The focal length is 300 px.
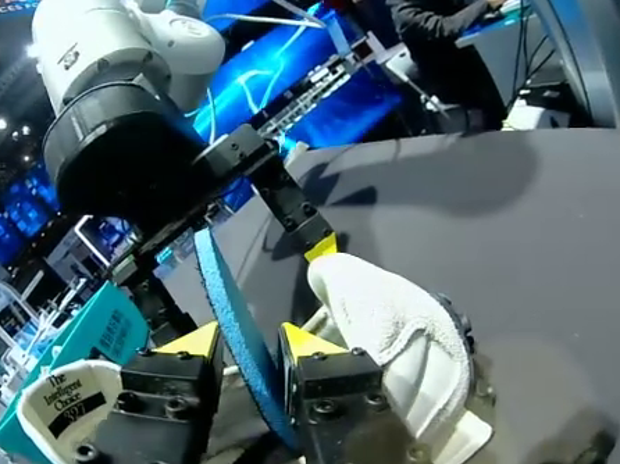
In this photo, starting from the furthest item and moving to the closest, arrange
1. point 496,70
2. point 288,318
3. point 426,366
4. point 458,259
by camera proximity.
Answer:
point 496,70 > point 288,318 > point 458,259 > point 426,366

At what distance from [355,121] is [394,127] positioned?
0.41 meters

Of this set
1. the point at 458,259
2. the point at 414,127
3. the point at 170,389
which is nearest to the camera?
the point at 170,389

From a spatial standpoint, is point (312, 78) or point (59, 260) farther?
point (59, 260)

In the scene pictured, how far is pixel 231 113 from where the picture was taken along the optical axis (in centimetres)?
216.3

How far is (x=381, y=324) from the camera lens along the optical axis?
0.09 metres

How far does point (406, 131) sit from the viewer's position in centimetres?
233.7

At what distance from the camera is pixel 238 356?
8.9cm

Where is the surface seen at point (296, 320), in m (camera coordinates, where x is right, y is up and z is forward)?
(-0.012, -0.092, 0.299)

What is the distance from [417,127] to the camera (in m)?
2.27

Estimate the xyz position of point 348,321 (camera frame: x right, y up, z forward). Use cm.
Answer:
(1.4, -3.1, 9.7)

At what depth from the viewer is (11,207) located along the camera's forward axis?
365.7cm

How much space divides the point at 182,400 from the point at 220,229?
2.670 ft

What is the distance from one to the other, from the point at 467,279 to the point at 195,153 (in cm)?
20.4

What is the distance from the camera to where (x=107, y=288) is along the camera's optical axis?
0.51m

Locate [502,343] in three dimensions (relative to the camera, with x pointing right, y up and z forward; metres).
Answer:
(0.120, -0.068, 0.142)

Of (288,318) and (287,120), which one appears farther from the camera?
(287,120)

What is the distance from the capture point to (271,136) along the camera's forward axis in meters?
2.30

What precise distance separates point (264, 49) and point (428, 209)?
2.39 m

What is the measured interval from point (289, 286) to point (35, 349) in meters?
5.53

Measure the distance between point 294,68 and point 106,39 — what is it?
241.8cm

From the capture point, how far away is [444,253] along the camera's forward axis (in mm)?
233

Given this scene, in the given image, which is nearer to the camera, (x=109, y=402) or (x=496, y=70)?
(x=109, y=402)
